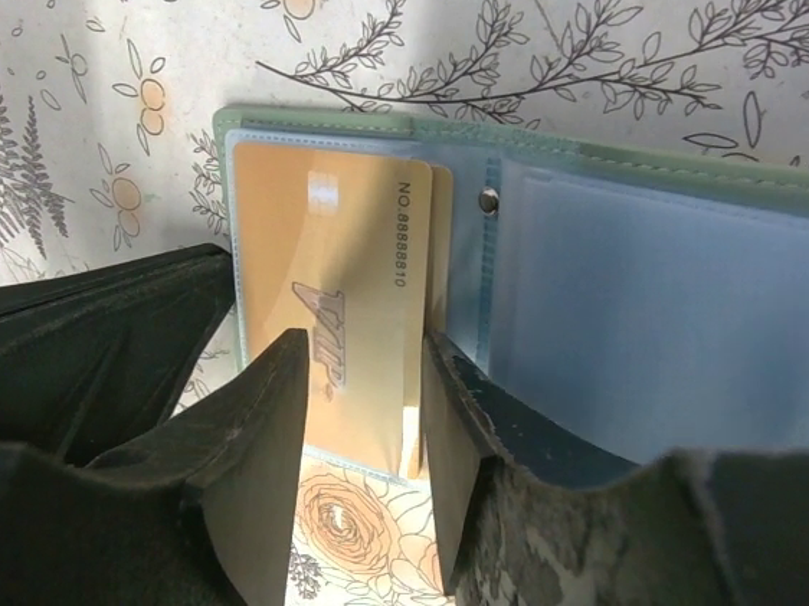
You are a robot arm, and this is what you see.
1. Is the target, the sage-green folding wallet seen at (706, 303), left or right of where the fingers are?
right
